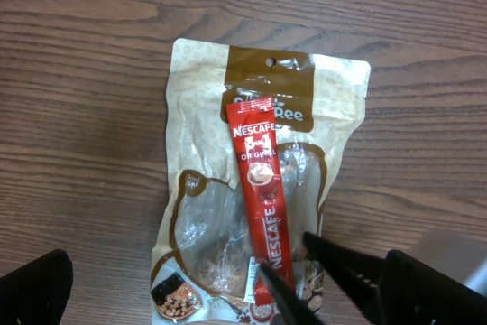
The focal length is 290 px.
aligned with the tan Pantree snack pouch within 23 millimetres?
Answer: no
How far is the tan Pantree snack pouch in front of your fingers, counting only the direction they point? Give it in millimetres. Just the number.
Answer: 159
